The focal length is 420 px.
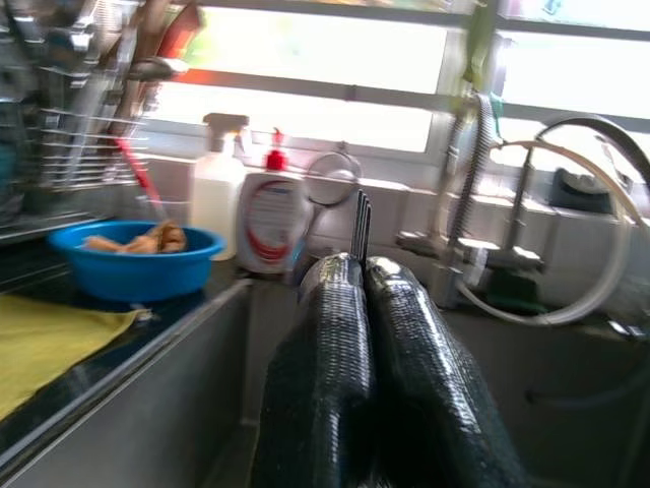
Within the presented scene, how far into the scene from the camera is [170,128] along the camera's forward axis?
569 millimetres

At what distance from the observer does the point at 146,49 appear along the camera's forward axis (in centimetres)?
48.5

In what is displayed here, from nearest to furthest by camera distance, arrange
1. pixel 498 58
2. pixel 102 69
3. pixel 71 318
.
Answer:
pixel 71 318, pixel 102 69, pixel 498 58

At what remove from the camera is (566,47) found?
53.9 cm

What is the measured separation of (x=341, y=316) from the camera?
66 mm

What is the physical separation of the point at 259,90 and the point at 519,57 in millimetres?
355

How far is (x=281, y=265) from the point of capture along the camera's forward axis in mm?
529

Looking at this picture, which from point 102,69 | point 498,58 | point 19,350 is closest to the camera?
point 19,350

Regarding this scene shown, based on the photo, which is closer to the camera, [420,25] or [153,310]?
[153,310]

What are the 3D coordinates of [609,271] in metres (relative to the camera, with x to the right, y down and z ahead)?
(0.356, 0.039, 0.518)

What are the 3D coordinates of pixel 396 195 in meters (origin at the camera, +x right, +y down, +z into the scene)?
(0.090, -0.061, 0.549)

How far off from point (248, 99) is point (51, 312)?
0.366 meters

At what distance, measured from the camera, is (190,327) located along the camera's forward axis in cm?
37.4

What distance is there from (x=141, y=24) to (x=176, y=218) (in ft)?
0.770

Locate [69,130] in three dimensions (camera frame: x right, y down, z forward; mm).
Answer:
(-281, -120, 441)

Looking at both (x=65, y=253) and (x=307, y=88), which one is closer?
(x=65, y=253)

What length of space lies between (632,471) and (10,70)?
829 mm

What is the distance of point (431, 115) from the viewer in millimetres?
584

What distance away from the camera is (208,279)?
1.596ft

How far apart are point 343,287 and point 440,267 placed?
284 mm

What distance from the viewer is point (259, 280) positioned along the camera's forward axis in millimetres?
533

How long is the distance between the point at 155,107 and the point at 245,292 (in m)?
0.282

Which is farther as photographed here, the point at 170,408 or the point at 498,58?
the point at 498,58
